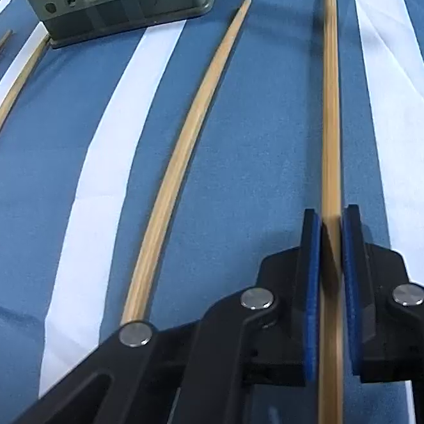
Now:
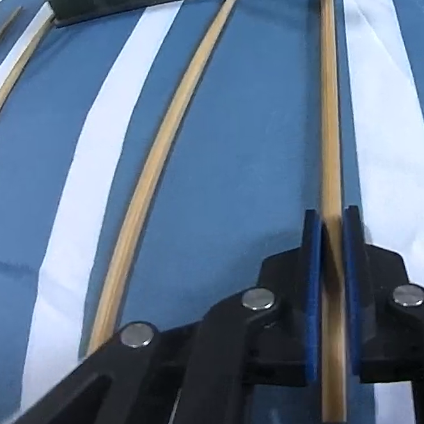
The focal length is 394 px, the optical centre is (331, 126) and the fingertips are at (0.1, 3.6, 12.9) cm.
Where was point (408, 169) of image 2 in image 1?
out of view
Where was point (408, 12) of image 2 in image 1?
out of view
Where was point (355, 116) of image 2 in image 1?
[381, 155]
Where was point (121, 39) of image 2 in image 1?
[122, 62]
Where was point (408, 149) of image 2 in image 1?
out of view
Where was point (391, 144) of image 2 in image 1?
[420, 186]
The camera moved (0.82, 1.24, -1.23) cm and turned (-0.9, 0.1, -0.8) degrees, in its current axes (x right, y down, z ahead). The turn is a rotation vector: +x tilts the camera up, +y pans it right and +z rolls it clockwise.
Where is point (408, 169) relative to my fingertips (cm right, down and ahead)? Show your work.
In image 1: out of view, so can't triangulate
Estimated depth: about 14.3 cm
Right of the camera = (x - centre x) * depth / focal length = (408 - 331) * 14.3 / 394 = 2.8 cm
Down from the camera = (y - centre y) * depth / focal length = (169 - 126) * 14.3 / 394 = 1.6 cm
From the fingertips = (right, down, depth) - fingertips = (2.8, 1.6, 14.3) - (0.1, 3.6, 12.9) = (2.7, -2.0, 1.4) cm
Is that point where the fingertips would close? no
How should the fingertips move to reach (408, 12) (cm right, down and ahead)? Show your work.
In image 1: out of view, so can't triangulate
Estimated depth: about 20.5 cm
Right of the camera: about 4.2 cm
Down from the camera: about -6.2 cm
From the fingertips = (right, down, depth) - fingertips = (4.2, -6.2, 20.5) - (0.1, 3.6, 12.9) = (4.1, -9.8, 7.6) cm
Is that point where the fingertips would close? no
